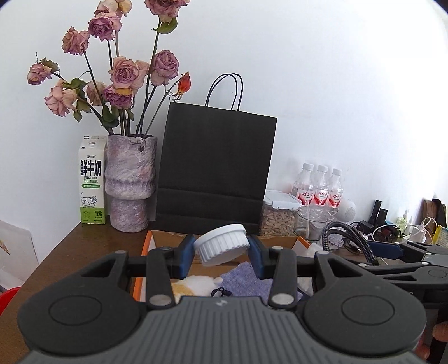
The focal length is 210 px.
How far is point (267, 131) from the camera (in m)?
0.458
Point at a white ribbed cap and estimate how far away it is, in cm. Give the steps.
Pixel: (223, 244)
Edge pixels: (198, 254), (245, 235)
Apparent size = sqrt((245 - 198)**2 + (254 - 235)**2) = 51 px
Real size ~ 3.3 cm
Depth = focal length * real size / apparent size = 210 * 3.3 / 51 = 13.6 cm
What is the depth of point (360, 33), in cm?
51.7
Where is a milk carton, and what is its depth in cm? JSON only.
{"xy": [92, 148], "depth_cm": 44.0}
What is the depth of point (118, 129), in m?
0.456
